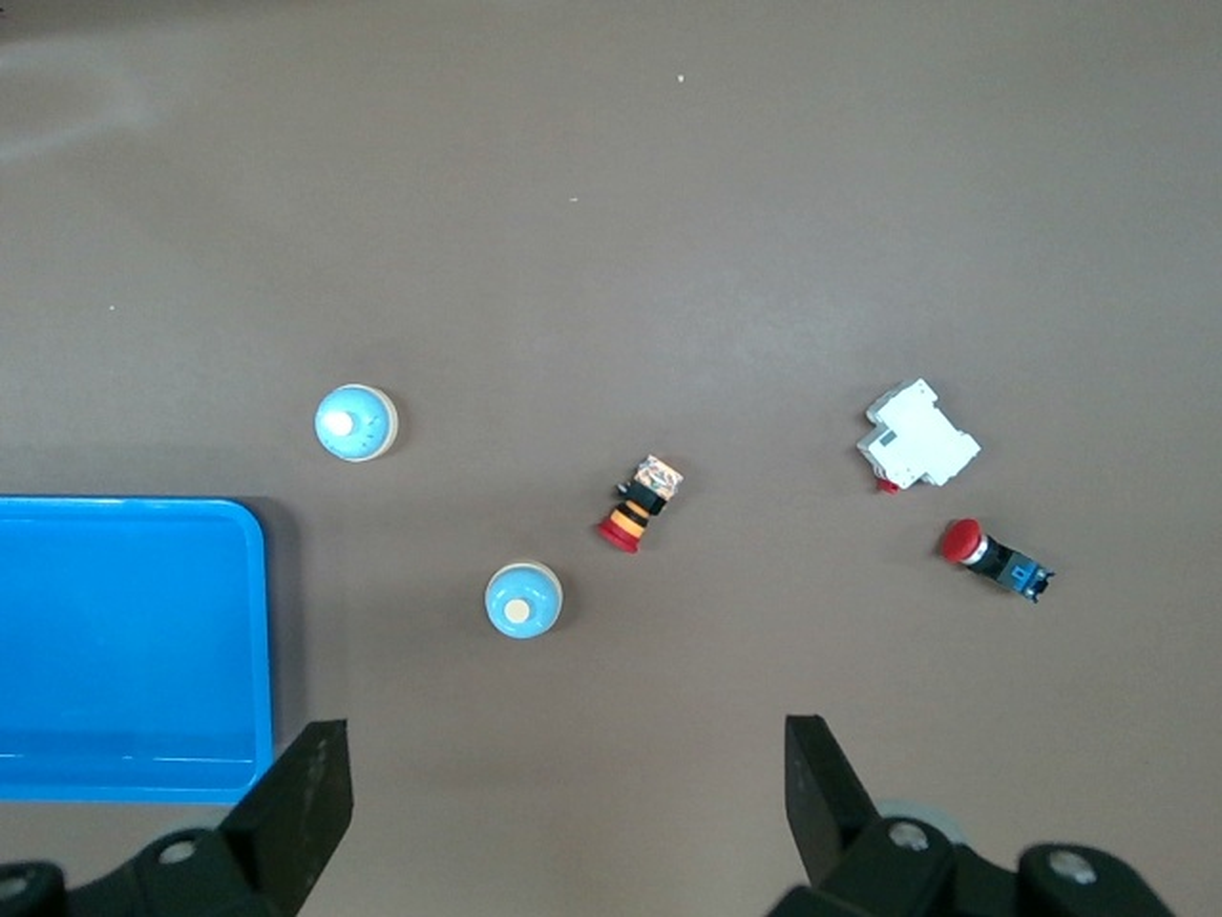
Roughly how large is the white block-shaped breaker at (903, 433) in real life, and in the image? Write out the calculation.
Real size ≈ 8.2 cm
Edges: (876, 401), (943, 481)
Size in pixels = √((943 - 876)² + (481 - 401)²) = 104 px
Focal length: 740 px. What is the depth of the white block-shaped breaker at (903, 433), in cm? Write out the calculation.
Distance = focal length · real size / size in pixels = 740 · 8.2 / 104 = 58.3 cm
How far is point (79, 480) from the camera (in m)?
0.64
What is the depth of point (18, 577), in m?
0.65
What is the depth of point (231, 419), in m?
0.63
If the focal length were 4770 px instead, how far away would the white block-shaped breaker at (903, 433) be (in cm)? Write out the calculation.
Distance = focal length · real size / size in pixels = 4770 · 8.2 / 104 = 376.1 cm
